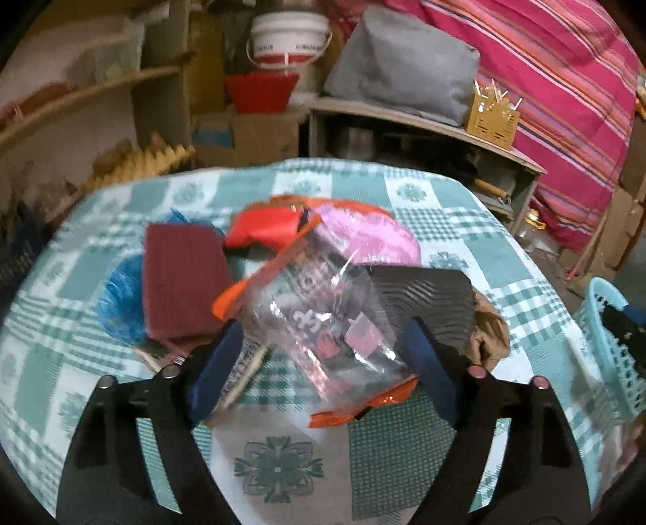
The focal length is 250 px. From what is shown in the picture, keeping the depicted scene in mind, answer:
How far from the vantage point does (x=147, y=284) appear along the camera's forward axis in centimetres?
12.5

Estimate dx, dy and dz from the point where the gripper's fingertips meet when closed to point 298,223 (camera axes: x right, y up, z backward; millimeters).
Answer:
(-18, 60, -53)

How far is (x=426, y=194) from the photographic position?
349 mm

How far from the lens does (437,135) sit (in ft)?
2.51

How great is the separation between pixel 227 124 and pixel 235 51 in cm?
47.3

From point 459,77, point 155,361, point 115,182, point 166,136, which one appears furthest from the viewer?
point 166,136

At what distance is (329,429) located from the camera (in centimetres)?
12.0

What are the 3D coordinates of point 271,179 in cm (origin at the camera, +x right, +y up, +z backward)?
(-7.1, 10.6, -32.7)

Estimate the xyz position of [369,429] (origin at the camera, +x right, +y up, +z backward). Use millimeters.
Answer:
(27, -102, -120)

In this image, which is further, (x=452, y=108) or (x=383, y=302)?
(x=452, y=108)

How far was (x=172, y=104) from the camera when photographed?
1.752 feet

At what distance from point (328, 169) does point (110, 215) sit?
342mm

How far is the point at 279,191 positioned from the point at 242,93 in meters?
0.49

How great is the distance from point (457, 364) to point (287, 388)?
10.5cm

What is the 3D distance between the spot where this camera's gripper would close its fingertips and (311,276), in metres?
0.03

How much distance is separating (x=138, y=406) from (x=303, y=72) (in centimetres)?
95.1

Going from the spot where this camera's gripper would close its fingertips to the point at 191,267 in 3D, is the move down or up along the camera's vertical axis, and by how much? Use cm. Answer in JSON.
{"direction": "up", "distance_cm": 2.7}

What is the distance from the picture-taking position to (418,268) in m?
0.15

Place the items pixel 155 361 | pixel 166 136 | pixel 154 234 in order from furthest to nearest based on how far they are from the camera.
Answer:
1. pixel 166 136
2. pixel 154 234
3. pixel 155 361

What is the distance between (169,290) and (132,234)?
0.598ft

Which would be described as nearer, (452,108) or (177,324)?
(177,324)

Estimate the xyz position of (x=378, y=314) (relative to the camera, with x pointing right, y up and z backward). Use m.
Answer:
(0.028, -0.029, -0.121)

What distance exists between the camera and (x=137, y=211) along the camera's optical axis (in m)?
0.28

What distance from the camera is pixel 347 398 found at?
0.10 m

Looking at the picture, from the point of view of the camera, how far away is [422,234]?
0.891 feet

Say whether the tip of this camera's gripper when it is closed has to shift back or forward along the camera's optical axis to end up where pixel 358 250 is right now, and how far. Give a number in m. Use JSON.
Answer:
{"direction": "forward", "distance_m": 0.065}

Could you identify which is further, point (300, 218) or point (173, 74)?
point (173, 74)
